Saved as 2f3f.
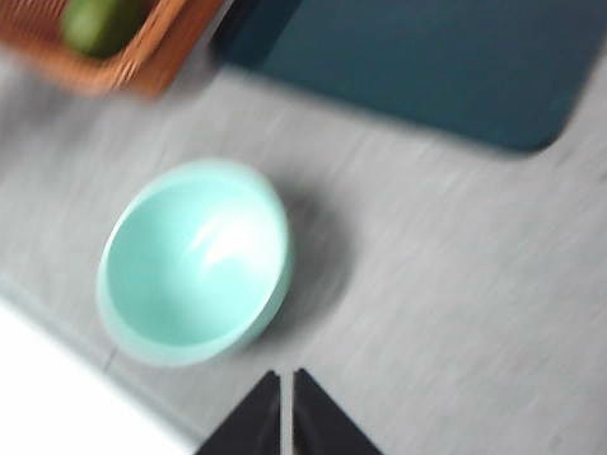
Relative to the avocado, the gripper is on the right.
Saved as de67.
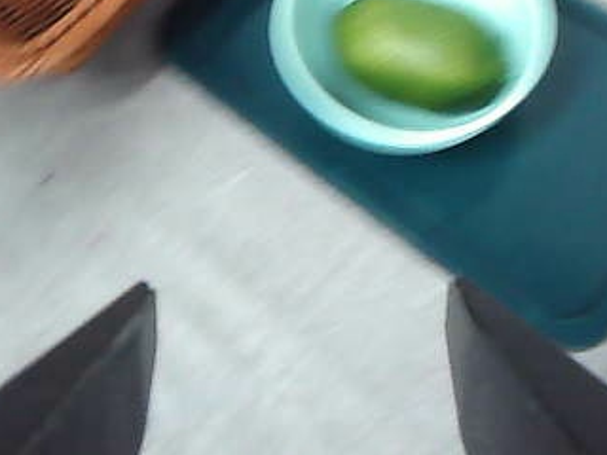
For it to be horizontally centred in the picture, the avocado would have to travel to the left.
